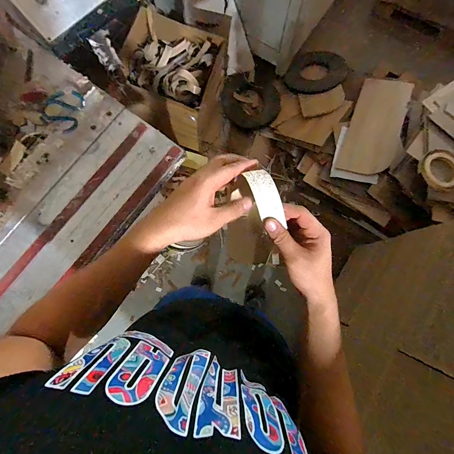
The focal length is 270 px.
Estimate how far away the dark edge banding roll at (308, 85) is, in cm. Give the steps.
Edges: (283, 76), (349, 71)
Real size ≈ 36.1 cm
Size in the image = √((349 − 283)² + (76 − 71)²) = 66 px
Distance from the camera = focal length × real size / size in the image = 270 × 36.1 / 66 = 147.7 cm
